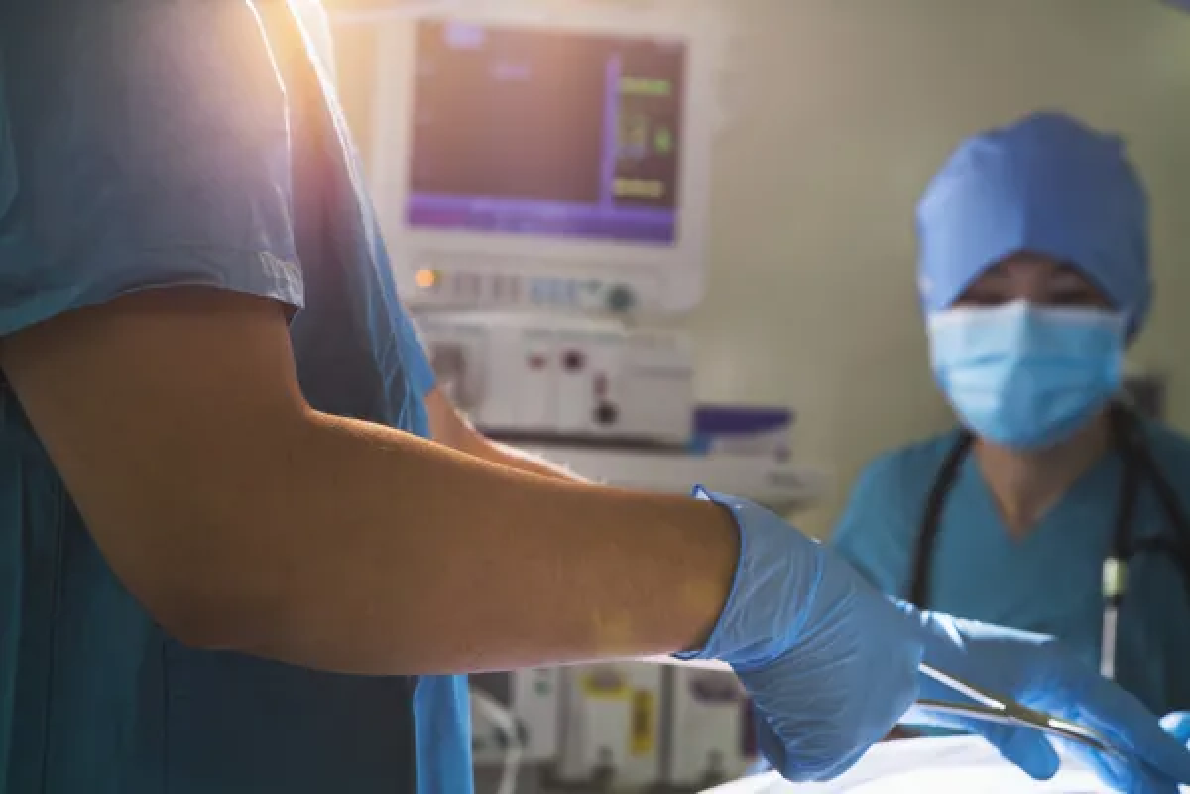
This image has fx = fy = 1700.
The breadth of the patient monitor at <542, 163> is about 0.33 meters.
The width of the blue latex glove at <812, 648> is 0.11 meters.
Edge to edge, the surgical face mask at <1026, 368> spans 0.15 meters.
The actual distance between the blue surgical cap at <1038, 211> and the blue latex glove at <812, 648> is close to 0.71 meters.
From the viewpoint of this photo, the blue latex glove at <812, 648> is 0.81 meters away.
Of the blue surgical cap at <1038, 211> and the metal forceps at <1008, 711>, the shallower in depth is the metal forceps.
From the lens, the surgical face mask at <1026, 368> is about 1.38 meters away.
